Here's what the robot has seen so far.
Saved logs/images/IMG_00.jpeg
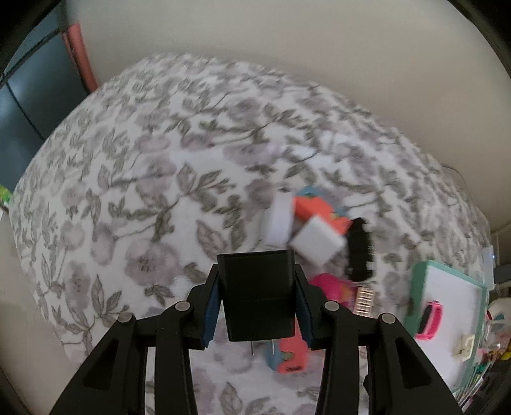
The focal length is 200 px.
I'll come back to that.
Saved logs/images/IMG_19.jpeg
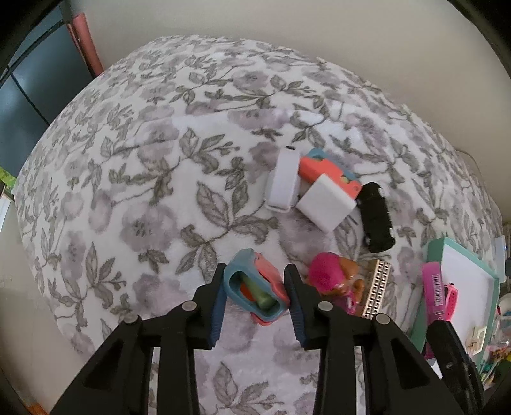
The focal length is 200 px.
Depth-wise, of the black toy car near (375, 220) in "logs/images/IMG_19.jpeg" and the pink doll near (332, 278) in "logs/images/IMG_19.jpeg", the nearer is the pink doll.
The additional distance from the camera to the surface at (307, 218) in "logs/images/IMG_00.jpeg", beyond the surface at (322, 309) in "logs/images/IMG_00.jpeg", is 0.142 meters.
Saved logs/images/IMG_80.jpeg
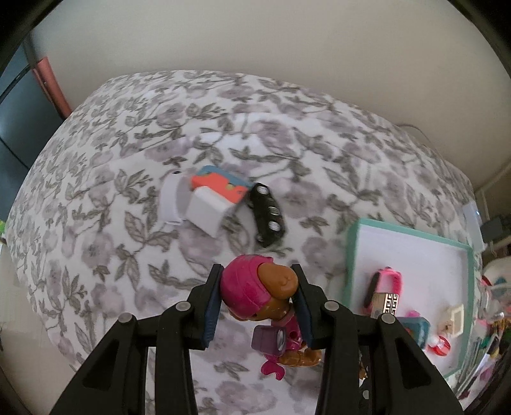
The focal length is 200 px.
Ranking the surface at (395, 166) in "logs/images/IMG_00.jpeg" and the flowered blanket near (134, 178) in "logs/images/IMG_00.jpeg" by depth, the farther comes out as the surface at (395, 166) in "logs/images/IMG_00.jpeg".
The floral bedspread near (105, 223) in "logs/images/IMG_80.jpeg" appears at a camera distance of 0.230 meters.
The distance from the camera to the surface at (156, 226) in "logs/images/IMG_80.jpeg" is 0.231 meters.
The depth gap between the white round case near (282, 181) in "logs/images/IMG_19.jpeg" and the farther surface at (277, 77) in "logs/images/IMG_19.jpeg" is 0.114 meters.
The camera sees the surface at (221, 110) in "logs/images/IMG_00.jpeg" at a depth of 0.297 meters.
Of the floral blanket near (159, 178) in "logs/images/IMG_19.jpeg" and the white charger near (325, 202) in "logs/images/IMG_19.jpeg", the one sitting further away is the floral blanket.
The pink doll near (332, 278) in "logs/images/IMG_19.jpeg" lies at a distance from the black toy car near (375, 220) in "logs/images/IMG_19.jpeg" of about 0.081 meters.
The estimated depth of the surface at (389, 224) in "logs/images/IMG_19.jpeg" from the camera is 0.163 meters.
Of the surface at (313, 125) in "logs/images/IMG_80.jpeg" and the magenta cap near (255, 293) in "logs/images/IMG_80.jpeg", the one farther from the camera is the surface at (313, 125) in "logs/images/IMG_80.jpeg".
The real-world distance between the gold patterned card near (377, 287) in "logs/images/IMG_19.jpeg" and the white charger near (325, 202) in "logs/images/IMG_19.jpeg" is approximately 0.101 meters.
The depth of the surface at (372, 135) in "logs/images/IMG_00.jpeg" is 0.303 meters.
